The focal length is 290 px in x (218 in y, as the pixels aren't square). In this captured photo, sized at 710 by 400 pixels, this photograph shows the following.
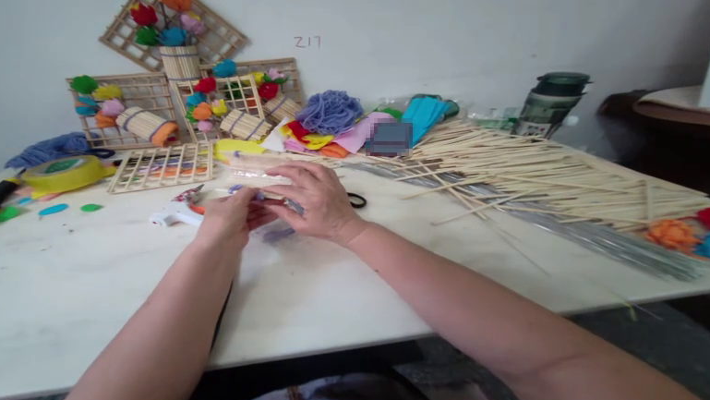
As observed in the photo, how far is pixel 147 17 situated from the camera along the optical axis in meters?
0.45

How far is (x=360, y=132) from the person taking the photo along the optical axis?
25.88 inches

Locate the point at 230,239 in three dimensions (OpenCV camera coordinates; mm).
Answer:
(-128, 55, 281)

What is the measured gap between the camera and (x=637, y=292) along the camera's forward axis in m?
0.37

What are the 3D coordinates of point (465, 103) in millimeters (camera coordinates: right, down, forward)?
(274, -330, 798)

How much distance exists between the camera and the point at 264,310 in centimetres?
29.5

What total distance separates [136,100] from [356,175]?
1.892ft

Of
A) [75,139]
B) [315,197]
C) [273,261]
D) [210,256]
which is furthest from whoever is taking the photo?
[75,139]

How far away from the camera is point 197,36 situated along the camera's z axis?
0.55 metres

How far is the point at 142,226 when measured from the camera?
0.38 meters

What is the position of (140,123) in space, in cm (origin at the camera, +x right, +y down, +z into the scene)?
(-48.3, -22.7, 55.3)

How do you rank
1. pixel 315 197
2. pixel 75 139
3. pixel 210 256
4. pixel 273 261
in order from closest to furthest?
1. pixel 210 256
2. pixel 315 197
3. pixel 273 261
4. pixel 75 139

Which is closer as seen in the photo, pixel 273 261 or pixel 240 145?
pixel 273 261

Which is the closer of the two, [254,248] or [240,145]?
[254,248]

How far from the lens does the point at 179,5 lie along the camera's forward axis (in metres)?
0.45

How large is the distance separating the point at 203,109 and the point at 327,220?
0.45 meters

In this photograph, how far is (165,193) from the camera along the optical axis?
1.474 ft

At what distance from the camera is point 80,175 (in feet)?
1.47

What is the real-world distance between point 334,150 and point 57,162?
22.34 inches

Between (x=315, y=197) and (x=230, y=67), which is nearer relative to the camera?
(x=315, y=197)

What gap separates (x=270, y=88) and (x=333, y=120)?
0.20 meters

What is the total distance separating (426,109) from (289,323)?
0.67 m

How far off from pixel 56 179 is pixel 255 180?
40.8 cm
